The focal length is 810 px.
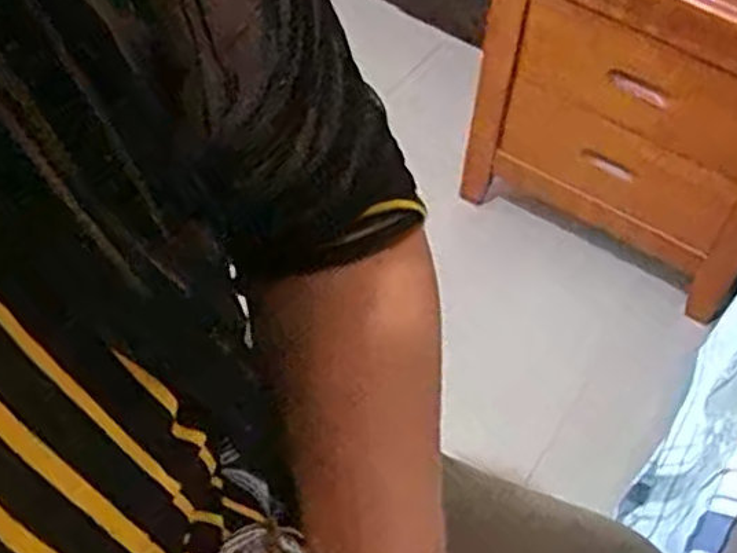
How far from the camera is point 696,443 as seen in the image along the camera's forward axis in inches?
30.85

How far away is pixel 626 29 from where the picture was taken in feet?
3.441

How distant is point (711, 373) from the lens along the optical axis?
3.019ft

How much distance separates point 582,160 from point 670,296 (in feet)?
0.901

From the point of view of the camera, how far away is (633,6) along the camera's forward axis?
102.3 cm

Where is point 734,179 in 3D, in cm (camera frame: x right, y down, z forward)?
(52.2, -13.6, 111.4)

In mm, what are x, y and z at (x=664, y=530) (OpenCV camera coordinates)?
(290, 248, 745)

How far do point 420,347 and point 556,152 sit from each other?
942mm

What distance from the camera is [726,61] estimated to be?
982 mm

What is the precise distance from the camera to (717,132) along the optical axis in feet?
3.506

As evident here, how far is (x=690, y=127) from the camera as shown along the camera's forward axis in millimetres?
1083

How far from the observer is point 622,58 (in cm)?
107.7

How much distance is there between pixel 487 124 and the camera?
4.379 feet

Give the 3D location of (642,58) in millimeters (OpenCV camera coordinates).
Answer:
(365, -285, 1062)
